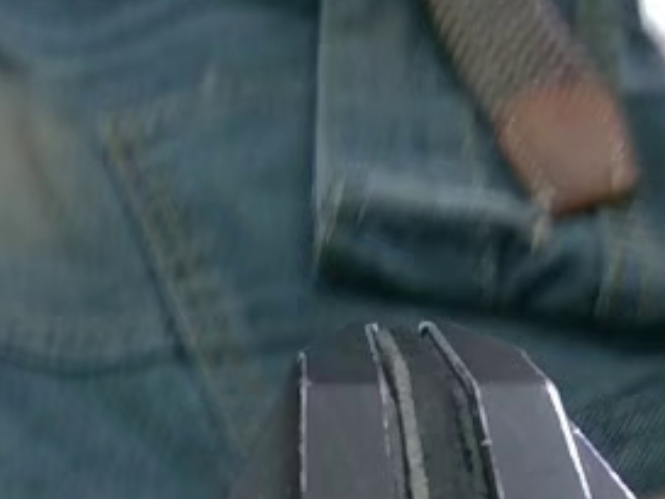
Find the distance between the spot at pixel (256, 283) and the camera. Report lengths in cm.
22.5
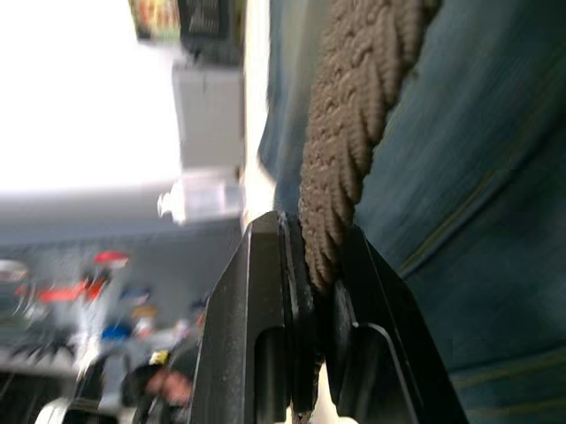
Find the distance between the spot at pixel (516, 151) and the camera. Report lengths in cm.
8.9
